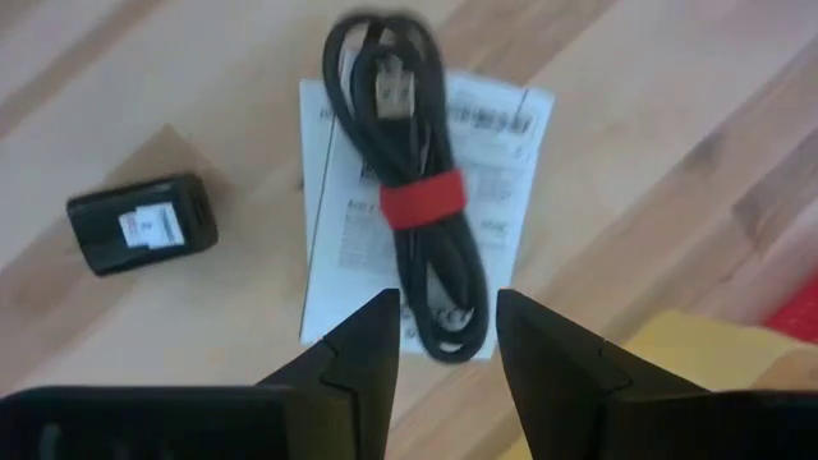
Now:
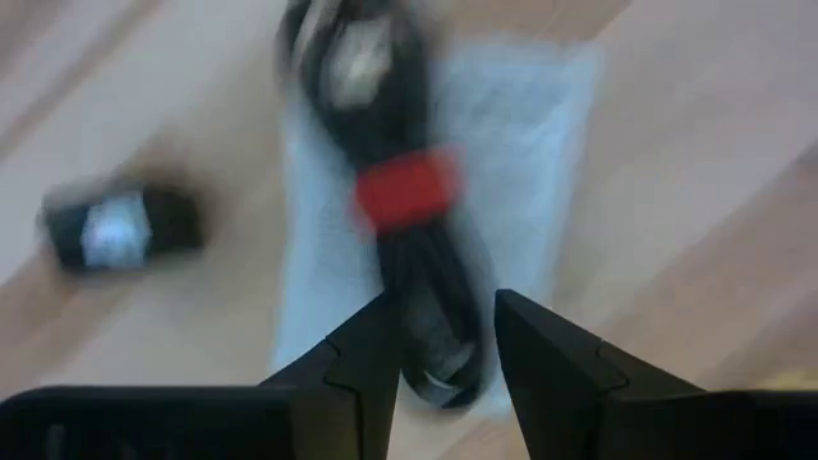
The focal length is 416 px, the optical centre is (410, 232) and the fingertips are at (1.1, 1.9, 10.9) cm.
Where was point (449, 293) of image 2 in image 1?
[460, 274]
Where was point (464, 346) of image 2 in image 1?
[465, 314]
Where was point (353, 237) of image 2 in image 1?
[373, 229]
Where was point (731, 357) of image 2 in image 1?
[634, 302]
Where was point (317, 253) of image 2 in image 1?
[340, 245]
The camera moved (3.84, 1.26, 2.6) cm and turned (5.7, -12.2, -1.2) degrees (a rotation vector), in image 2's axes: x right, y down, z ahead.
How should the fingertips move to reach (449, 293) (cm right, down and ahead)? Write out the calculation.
Same point in image 1: (460, 274)
Lens distortion: small
With the camera's turn undone = (460, 274) rotated by (-5.7, 12.2, 1.2) degrees = (554, 322)
Disparity in x = 554 - 449 = 105 px
Pixels from centre = 554 - 410 = 144 px
Depth = (focal length · move right - pixels from centre · move ahead) / disparity = (416 · 3.84 - 144 · 2.6) / 105 = (1597.44 - 374.4) / 105 = 1223.04 / 105 = 11.6 cm
Right of the camera = (x - centre x) · depth / focal length = (449 - 410) · 11.6 / 416 = 1.1 cm
Down from the camera = (y - centre y) · depth / focal length = (293 - 232) · 11.6 / 416 = 1.7 cm
Offset = (right, down, depth) - fingertips = (1.1, 1.7, 11.6) - (1.1, 1.9, 10.9) = (0.0, -0.2, 0.7) cm
Is that point where the fingertips would close? maybe
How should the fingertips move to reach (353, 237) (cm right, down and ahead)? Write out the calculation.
Same point in image 1: (373, 229)
Lens distortion: small
With the camera's turn undone = (373, 229) rotated by (-5.7, 12.2, 1.2) degrees = (462, 271)
Disparity in x = 462 - 353 = 109 px
Pixels from centre = 462 - 410 = 52 px
Depth = (focal length · move right - pixels from centre · move ahead) / disparity = (416 · 3.84 - 52 · 2.6) / 109 = (1597.44 - 135.2) / 109 = 1462.24 / 109 = 13.4 cm
Right of the camera = (x - centre x) · depth / focal length = (353 - 410) · 13.4 / 416 = -1.8 cm
Down from the camera = (y - centre y) · depth / focal length = (237 - 232) · 13.4 / 416 = 0.2 cm
Offset = (right, down, depth) - fingertips = (-1.8, 0.2, 13.4) - (1.1, 1.9, 10.9) = (-2.9, -1.7, 2.5) cm
Is that point where the fingertips would close? no
